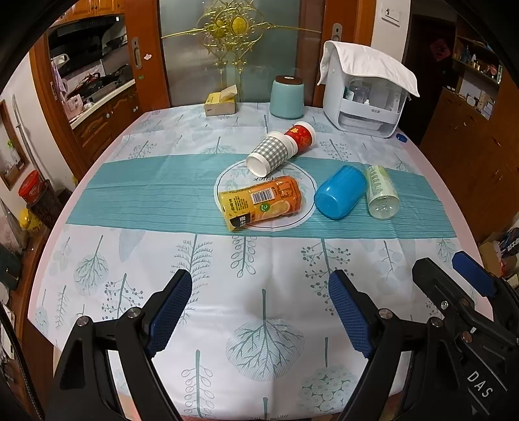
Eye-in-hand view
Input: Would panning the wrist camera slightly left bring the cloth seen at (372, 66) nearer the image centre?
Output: no
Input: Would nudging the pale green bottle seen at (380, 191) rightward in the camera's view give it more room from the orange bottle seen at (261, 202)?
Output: yes
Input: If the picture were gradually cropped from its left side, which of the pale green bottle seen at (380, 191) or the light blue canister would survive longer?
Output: the pale green bottle
